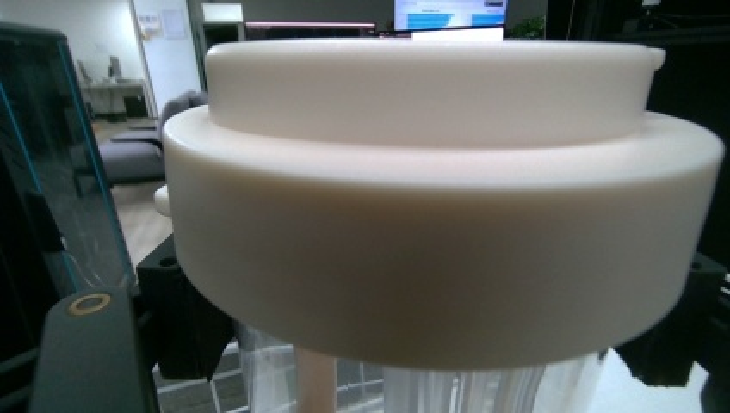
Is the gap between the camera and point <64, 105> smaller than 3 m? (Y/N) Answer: Y
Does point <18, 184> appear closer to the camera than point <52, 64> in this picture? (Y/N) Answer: Y
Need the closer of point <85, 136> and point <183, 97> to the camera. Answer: Between point <85, 136> and point <183, 97>, the lens is nearest to point <85, 136>.
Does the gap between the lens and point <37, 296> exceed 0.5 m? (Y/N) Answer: Y
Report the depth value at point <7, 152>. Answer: Point <7, 152> sits 0.96 m from the camera.
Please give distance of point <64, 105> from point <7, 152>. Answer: Point <64, 105> and point <7, 152> sit about 0.40 m from each other.
